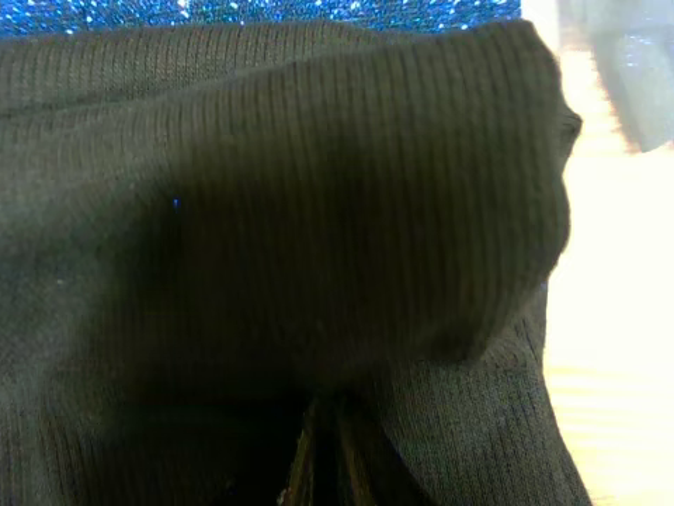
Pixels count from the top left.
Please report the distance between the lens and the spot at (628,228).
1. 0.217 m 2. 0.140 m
1.
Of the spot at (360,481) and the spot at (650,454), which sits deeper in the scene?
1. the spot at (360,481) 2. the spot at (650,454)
2.
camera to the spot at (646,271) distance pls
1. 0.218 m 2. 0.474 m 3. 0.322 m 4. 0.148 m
1.
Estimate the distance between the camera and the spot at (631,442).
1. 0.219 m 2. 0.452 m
1.
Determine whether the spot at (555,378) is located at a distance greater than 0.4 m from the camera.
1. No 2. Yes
1.
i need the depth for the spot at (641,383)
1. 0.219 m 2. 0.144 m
1.
